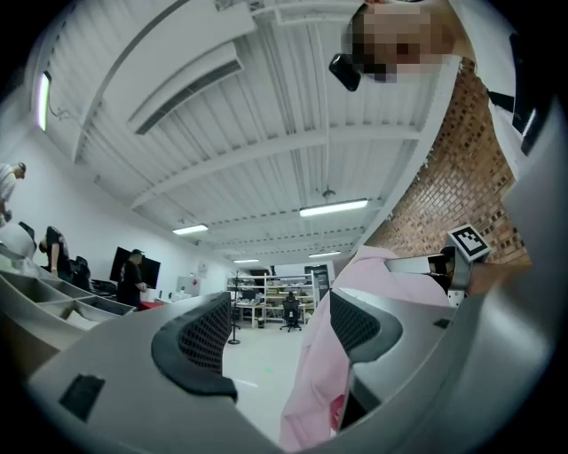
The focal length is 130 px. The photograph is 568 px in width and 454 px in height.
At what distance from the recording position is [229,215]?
322.1cm

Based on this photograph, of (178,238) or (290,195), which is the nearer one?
(290,195)

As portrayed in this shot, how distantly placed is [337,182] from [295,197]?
0.86 meters

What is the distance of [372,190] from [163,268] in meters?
5.72

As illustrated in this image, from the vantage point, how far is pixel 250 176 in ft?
7.00

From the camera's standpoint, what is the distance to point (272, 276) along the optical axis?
500.0cm

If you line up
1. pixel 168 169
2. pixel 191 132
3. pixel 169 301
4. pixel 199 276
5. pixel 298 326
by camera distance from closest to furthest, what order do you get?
1. pixel 191 132
2. pixel 168 169
3. pixel 169 301
4. pixel 298 326
5. pixel 199 276

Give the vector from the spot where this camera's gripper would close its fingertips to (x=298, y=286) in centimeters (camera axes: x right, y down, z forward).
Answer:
(63.1, 228.9, 462.8)

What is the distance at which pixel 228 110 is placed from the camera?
1179mm

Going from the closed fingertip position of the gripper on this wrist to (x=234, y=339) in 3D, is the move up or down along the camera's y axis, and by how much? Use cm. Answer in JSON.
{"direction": "down", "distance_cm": 263.4}

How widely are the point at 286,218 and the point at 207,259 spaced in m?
3.87

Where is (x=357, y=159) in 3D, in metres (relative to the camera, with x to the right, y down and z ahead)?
(1.163, -1.013, 1.780)

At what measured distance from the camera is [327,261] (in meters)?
5.38

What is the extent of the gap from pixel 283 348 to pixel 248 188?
3.29 metres

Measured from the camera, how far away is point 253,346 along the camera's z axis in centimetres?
226.6

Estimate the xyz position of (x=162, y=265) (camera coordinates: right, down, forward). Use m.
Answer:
(-3.473, 1.199, 3.065)

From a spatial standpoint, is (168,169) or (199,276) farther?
(199,276)

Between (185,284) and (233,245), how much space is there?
84.13 inches

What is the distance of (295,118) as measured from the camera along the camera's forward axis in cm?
131.3

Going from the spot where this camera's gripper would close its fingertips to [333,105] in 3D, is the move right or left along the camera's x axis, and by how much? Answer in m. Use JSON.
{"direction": "right", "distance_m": 0.573}

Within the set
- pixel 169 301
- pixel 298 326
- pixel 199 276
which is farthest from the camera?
pixel 199 276

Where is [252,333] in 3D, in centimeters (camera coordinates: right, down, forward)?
(-81.1, 305.5, 308.1)

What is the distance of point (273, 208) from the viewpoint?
2995 mm

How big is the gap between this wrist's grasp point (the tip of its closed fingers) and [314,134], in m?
1.78

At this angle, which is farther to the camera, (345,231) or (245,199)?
(345,231)

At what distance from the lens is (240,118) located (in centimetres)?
128.2

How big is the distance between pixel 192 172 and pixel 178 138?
0.55 m
